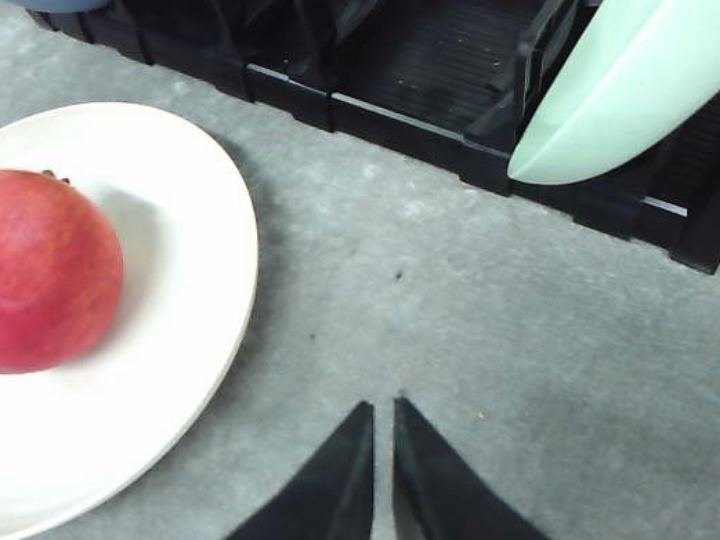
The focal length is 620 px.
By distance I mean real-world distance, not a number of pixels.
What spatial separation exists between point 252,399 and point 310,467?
0.512ft

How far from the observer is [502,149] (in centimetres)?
24.4

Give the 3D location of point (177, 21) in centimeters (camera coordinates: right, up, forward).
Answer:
(-9.6, 13.1, 33.5)

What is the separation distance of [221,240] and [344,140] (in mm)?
75

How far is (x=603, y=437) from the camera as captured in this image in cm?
21.0

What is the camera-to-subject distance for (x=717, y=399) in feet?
0.679

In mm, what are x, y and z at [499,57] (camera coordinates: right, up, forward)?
(65, 99, 289)

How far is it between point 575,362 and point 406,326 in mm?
64

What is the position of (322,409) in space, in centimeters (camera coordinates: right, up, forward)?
(-1.4, -5.3, 23.7)

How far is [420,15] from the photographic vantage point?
312 mm

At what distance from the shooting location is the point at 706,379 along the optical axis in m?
0.210

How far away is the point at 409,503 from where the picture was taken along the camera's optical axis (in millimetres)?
94

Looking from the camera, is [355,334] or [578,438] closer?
[578,438]

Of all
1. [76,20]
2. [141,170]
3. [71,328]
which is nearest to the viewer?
[71,328]

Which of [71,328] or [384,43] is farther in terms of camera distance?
[384,43]

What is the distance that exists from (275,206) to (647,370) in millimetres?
169

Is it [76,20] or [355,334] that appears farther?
[76,20]

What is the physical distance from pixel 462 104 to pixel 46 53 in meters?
0.254

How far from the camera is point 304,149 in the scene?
29.9 centimetres

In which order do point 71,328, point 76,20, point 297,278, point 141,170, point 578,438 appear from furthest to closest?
point 76,20
point 141,170
point 297,278
point 71,328
point 578,438

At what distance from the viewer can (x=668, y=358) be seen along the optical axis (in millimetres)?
216

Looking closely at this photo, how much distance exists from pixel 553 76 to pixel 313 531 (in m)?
0.222

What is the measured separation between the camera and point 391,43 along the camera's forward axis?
12.14 inches
